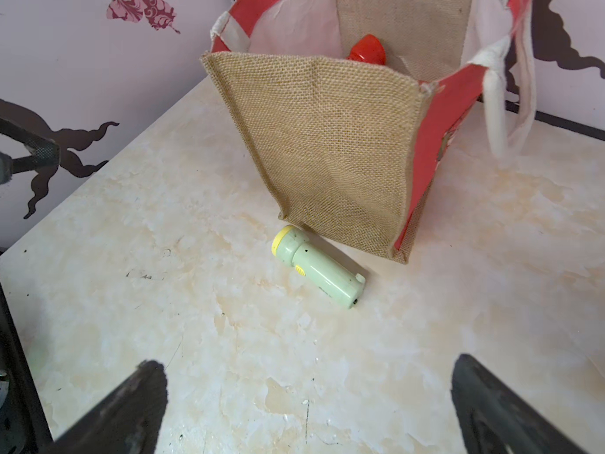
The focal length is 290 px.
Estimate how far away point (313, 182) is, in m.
0.336
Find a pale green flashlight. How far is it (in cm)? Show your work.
Pixel: (294, 250)
Edges: (276, 235), (359, 295)
Span in the image = √((359 − 276)² + (295 − 235)²) = 102 px
True span ≈ 12.1 cm
Depth = focal length × true span ÷ span in the image = 290 × 12.1 ÷ 102 = 34.4 cm
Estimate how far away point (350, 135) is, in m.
0.243
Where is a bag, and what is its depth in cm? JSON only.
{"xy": [346, 128], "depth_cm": 24.0}
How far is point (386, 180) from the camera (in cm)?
26.3
